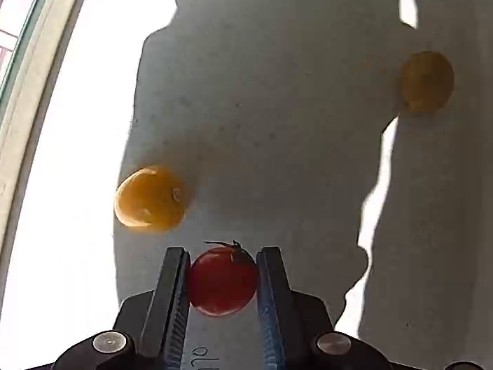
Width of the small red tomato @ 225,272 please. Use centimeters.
2.2 centimeters
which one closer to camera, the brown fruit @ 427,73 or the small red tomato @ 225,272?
the small red tomato
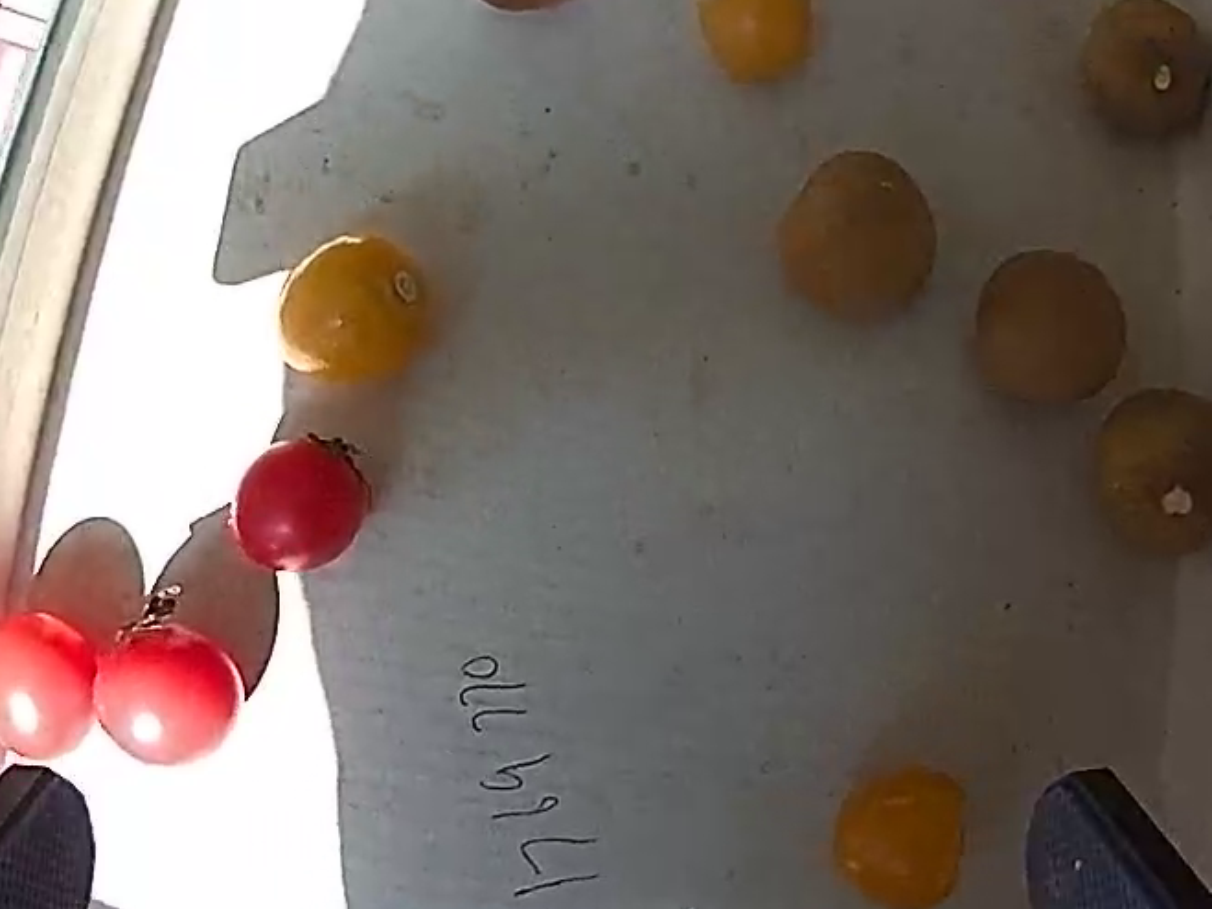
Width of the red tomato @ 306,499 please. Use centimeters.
2.1 centimeters
